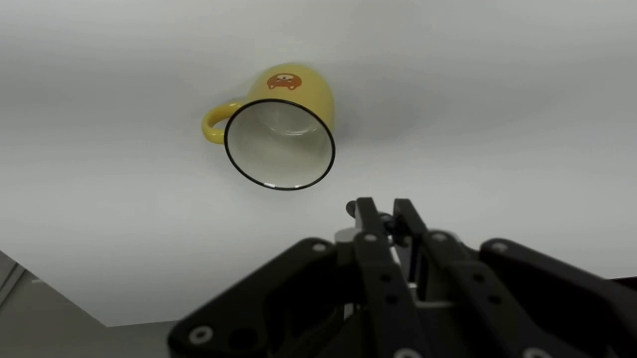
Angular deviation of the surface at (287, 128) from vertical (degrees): 85 deg
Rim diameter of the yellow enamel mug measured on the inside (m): 0.087m
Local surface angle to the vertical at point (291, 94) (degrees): 4 deg
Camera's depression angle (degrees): 48 deg
